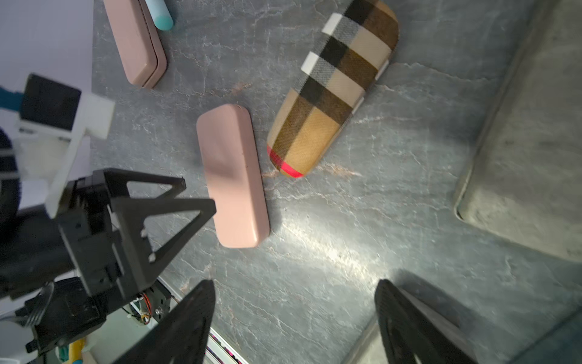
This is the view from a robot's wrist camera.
Query: Ignoring left-right and up-down, how far ahead of the fingers along the approach axis is the closed pink case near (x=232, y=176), in inches? Number only.
Result: 6.0
Query: For alignment with the closed pink case, would you move the gripper left or right?
Result: left
